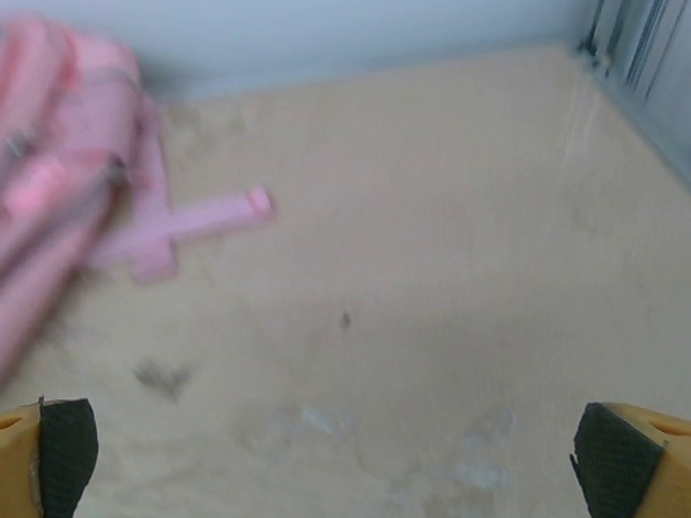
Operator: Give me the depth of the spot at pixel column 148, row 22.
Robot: approx. 46.3 cm
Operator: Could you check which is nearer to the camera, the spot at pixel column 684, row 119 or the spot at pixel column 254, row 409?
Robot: the spot at pixel column 254, row 409
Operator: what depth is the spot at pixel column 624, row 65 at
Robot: approx. 42.6 cm
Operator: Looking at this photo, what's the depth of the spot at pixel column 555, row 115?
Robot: approx. 36.7 cm
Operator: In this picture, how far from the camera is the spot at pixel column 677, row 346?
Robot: approx. 24.1 cm
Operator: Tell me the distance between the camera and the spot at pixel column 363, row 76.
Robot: approx. 42.5 cm
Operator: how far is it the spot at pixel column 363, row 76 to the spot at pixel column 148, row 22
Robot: approx. 22.0 cm
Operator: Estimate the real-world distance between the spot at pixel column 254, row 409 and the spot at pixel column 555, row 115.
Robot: approx. 29.5 cm
